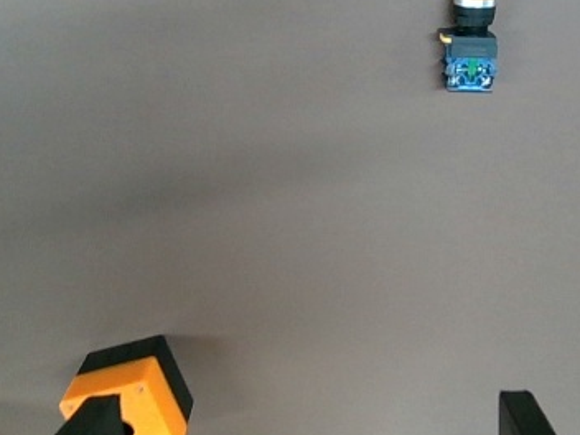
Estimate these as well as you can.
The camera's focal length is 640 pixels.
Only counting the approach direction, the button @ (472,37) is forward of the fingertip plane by 29.8 cm.
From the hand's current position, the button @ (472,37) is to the right.
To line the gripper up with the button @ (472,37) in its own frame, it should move 9.7 cm right and 12.1 cm up.
